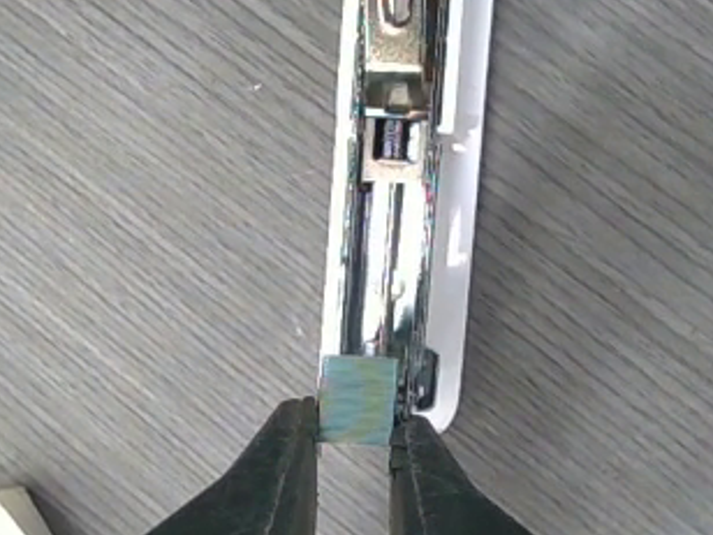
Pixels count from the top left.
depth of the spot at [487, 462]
192 millimetres
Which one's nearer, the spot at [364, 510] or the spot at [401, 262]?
The spot at [401, 262]
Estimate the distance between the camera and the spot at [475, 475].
193 millimetres
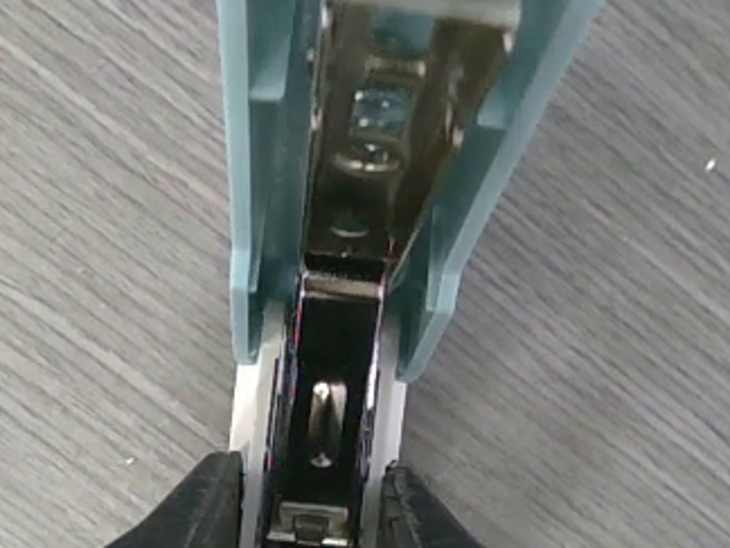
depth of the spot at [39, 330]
161 millimetres
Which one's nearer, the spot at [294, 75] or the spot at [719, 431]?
The spot at [294, 75]
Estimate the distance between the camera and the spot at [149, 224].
161 millimetres
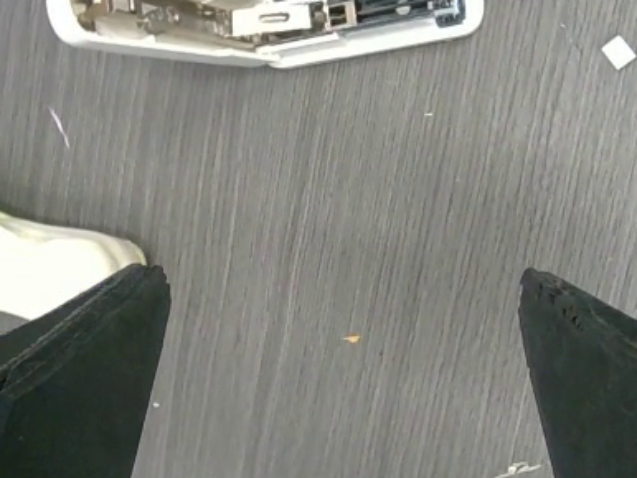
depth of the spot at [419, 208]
299 millimetres
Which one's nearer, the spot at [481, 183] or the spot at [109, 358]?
The spot at [109, 358]
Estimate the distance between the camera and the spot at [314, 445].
328 millimetres
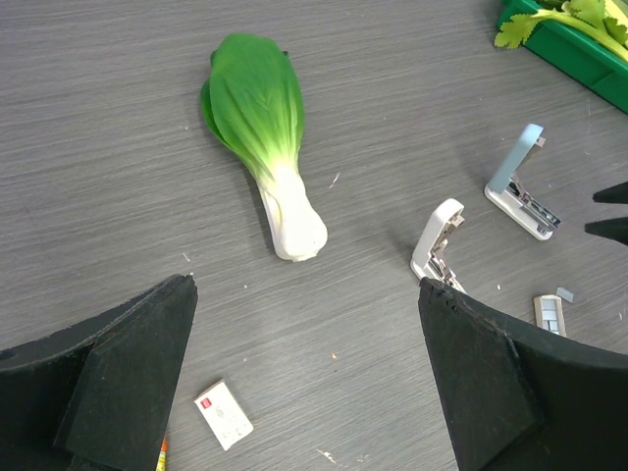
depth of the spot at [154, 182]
403 millimetres
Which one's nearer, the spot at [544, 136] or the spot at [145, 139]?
The spot at [145, 139]
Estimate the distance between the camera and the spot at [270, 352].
391 millimetres
